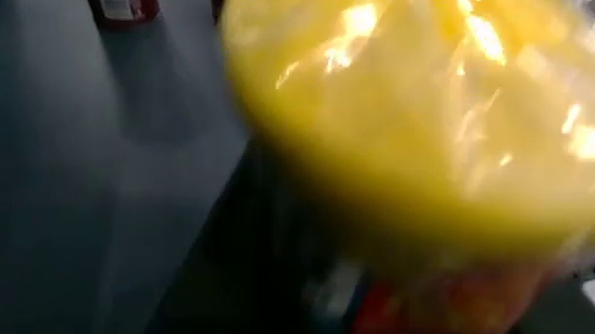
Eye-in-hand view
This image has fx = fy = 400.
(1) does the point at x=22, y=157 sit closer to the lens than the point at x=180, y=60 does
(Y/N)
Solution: Y
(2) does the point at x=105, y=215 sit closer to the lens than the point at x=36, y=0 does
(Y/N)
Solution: Y
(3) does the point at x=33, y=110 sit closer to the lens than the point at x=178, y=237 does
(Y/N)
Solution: N
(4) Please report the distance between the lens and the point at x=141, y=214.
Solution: 27.8 centimeters
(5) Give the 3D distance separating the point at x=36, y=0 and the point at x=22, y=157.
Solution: 24.4 centimeters
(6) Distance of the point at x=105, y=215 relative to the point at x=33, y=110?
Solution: 13.7 centimeters
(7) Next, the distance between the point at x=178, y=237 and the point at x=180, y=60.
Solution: 19.7 centimeters
